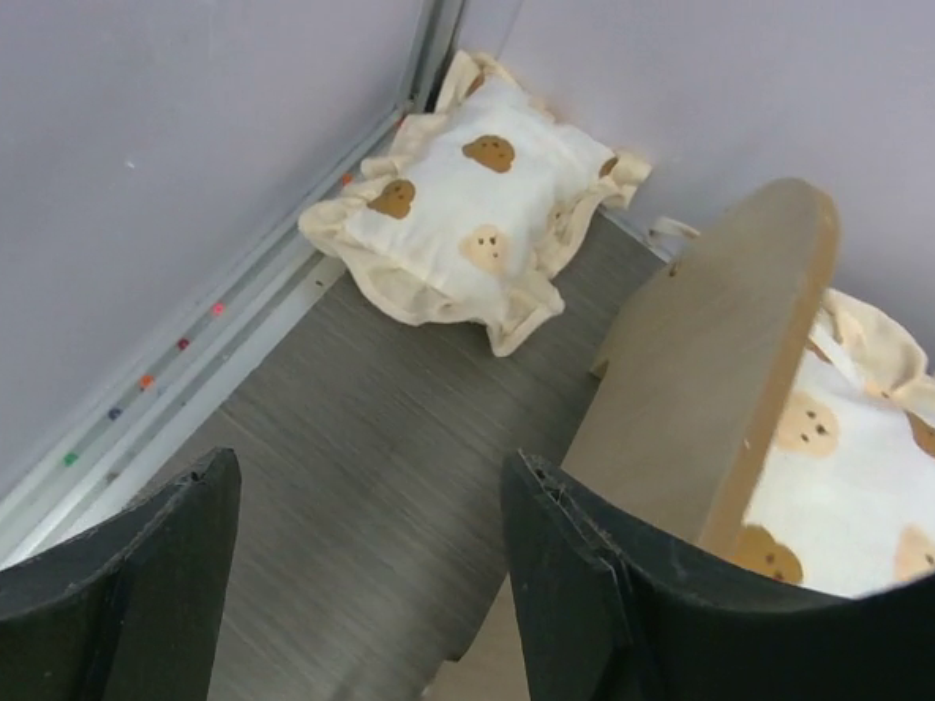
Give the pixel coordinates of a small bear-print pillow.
(466, 196)
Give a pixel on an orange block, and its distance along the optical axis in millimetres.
orange block not visible
